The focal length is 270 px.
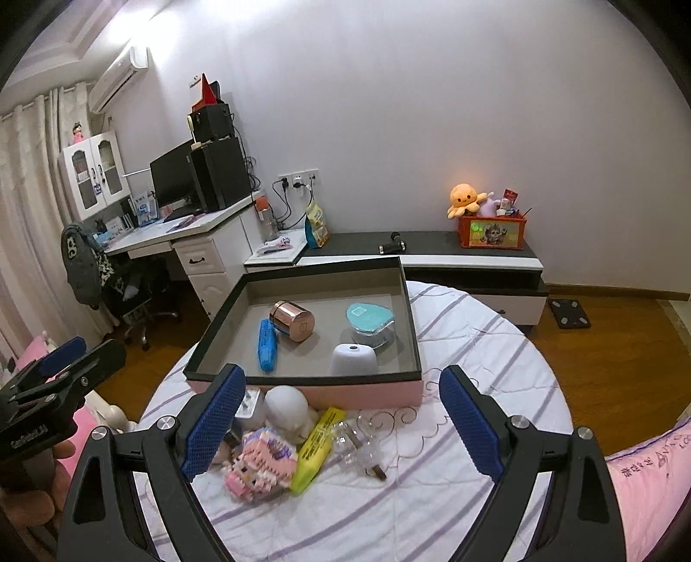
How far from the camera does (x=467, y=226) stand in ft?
3.559

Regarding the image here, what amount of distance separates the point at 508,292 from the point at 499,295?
4.5cm

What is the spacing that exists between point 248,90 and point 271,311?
1450mm

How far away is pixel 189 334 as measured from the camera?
161.1 cm

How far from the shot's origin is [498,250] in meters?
1.081

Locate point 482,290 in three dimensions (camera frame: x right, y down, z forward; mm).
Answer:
(626, -26, 1056)

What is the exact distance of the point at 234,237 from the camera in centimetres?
125.0

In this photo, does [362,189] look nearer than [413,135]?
No

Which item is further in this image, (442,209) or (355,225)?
(355,225)

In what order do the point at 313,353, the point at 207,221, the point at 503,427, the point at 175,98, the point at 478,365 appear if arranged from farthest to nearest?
the point at 175,98, the point at 207,221, the point at 313,353, the point at 478,365, the point at 503,427

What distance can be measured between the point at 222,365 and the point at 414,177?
1.239m

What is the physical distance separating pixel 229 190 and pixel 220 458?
4.378 feet

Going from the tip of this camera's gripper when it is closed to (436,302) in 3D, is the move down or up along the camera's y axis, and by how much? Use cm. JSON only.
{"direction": "up", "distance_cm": 2.7}

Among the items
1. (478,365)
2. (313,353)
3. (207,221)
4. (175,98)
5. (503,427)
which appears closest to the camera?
(503,427)

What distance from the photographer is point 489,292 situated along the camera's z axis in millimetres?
1049

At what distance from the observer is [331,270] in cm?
43.9

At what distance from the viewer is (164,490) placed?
0.134ft

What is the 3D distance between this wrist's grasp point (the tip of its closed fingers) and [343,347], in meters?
0.148

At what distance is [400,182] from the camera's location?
1.252 metres

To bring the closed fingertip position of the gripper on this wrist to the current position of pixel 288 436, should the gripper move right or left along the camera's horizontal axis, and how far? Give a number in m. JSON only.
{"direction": "left", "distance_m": 0.052}

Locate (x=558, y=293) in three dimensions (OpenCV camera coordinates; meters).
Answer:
(1.399, -0.018, 1.285)

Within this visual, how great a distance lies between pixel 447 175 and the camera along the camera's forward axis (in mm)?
1162

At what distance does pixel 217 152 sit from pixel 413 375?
53.87 inches

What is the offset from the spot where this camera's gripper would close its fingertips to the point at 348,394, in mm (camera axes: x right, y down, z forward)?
(7, 62, 127)

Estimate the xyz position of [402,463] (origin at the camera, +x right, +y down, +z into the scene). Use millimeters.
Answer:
(59, 157, 211)

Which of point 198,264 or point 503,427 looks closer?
point 503,427

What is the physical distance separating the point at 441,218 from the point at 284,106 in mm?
1036
